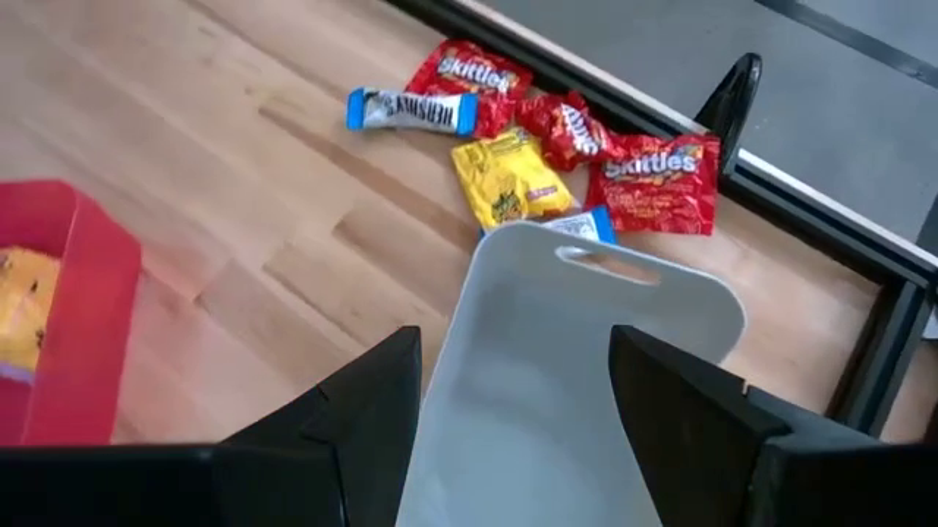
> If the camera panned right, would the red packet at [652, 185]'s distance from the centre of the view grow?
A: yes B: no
B
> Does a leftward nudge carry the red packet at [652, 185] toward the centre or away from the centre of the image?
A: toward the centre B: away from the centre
A
